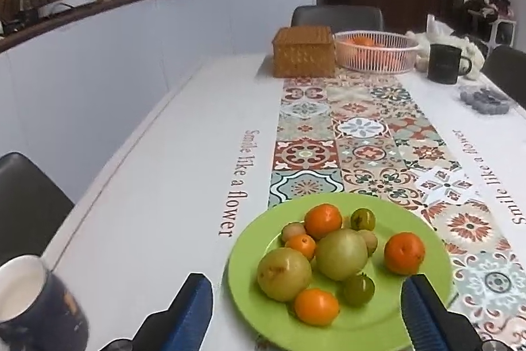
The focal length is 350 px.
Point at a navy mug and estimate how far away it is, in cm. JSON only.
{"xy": [47, 326], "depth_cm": 21.7}
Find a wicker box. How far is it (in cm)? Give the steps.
Pixel: (302, 51)
Opposite edges: (273, 52), (334, 51)
Apparent size = √((334 - 273)² + (52 - 51)²) = 61 px
True size ≈ 15.3 cm
Depth = focal length · true size / apparent size = 350 · 15.3 / 61 = 87.8 cm
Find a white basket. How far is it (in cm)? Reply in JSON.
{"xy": [395, 51], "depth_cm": 86.3}
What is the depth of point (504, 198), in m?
0.45
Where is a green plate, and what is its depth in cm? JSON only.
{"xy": [369, 331], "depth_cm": 28.0}
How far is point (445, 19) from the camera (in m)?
2.10
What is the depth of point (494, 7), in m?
1.74
